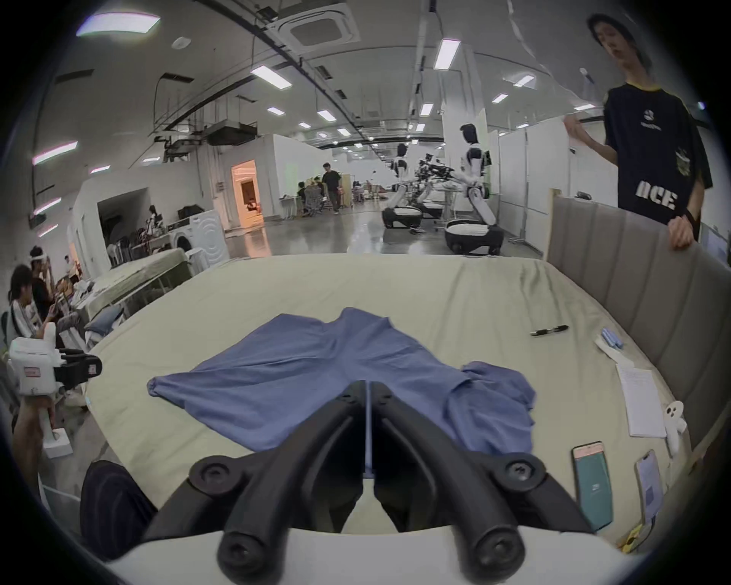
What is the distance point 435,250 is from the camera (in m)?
2.601

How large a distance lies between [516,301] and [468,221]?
2.221 metres

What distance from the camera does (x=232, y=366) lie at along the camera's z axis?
398 mm

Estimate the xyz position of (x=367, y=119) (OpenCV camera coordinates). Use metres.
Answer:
(0.093, -6.528, 6.485)

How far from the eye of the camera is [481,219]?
2324 millimetres

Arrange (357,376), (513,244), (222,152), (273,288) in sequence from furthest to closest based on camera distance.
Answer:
(222,152) → (513,244) → (273,288) → (357,376)

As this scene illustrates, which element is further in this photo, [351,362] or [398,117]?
[398,117]

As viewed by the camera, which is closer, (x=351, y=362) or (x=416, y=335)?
(x=351, y=362)

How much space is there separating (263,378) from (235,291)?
1.837ft

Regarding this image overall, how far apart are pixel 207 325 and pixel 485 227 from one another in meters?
2.600

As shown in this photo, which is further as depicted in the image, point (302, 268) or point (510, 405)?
point (302, 268)

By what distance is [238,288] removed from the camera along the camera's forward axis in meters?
0.808

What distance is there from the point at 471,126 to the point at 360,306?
254.1cm

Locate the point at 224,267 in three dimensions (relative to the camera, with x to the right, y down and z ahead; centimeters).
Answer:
(-84.9, -15.5, 112.3)

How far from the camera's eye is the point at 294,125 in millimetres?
6353

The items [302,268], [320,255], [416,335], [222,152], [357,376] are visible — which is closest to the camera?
[357,376]

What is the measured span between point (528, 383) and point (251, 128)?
8.415 meters

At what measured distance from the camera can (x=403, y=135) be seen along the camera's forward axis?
6599 mm

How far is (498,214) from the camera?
349.6 centimetres

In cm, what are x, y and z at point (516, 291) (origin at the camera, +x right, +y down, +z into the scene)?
(51.1, -0.5, 62.1)

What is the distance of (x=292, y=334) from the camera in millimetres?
499

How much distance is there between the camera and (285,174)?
646.0 centimetres

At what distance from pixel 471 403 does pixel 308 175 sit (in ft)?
29.001
